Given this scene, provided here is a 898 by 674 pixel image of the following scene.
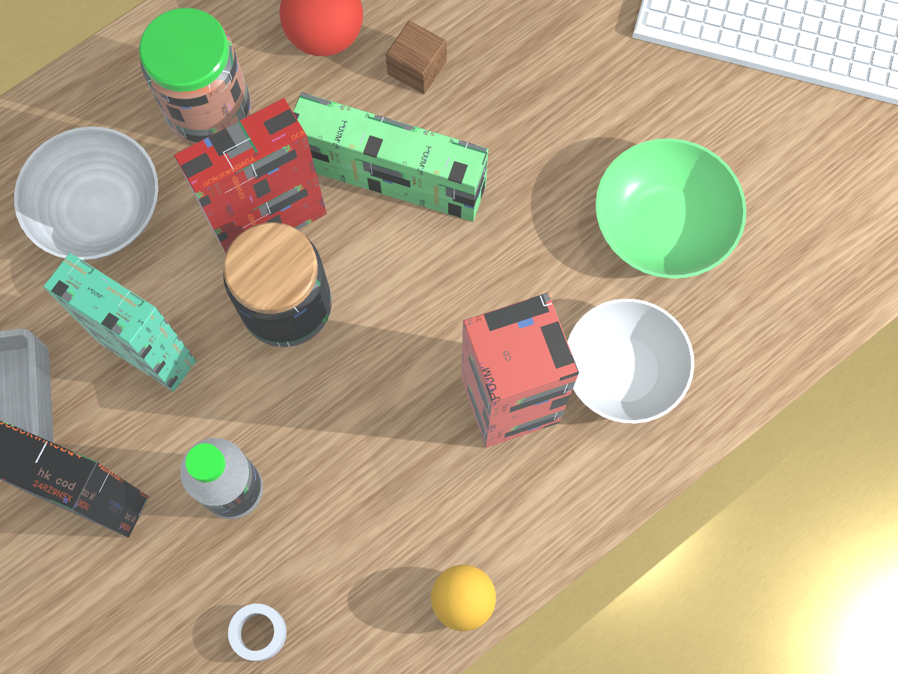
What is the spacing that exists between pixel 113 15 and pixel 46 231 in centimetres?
106.9

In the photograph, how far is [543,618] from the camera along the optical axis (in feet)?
6.015

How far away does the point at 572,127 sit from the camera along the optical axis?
4.015ft

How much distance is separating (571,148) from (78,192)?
0.487 meters

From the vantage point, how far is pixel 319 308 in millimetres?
1114

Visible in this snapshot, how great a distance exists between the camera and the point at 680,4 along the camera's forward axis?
48.96 inches

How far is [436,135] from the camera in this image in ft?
3.695

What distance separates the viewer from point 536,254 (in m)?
1.186

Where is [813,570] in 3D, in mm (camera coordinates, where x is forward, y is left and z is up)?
(1853, -551, -353)

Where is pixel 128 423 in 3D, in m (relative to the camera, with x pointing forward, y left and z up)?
(1.140, 0.298, -0.080)

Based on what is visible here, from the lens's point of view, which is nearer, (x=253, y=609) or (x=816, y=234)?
(x=253, y=609)

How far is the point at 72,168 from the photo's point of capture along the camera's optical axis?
47.30 inches

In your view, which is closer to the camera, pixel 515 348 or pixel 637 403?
pixel 515 348

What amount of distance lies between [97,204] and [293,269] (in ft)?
0.846

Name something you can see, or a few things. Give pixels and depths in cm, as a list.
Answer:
- bowl (631, 360): 115.1 cm
- cube (416, 57): 119.7 cm

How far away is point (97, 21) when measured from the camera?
2.120m

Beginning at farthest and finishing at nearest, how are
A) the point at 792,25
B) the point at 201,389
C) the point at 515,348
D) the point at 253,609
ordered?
the point at 792,25 → the point at 201,389 → the point at 253,609 → the point at 515,348

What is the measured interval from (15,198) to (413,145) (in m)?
0.382
